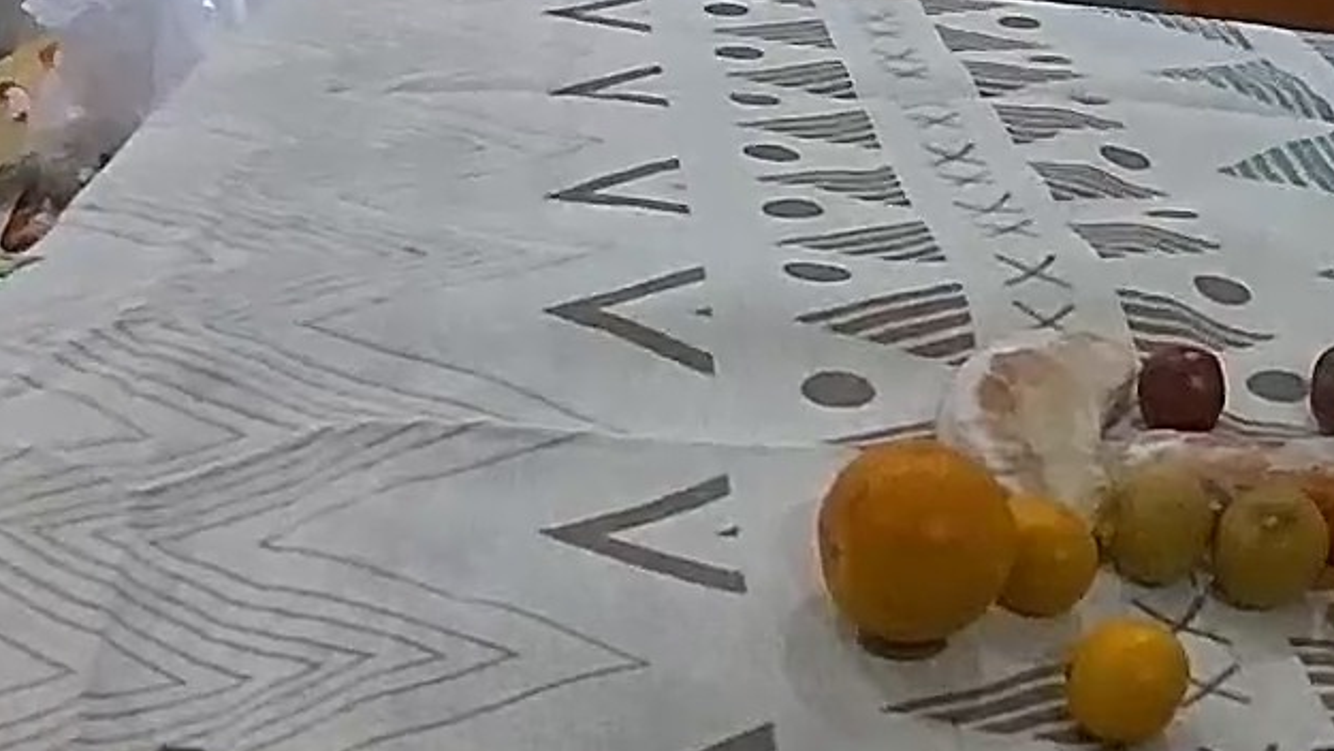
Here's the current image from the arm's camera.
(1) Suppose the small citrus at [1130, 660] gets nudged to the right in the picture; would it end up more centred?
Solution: no
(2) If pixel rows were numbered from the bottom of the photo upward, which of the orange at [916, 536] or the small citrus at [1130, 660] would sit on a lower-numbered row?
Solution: the small citrus
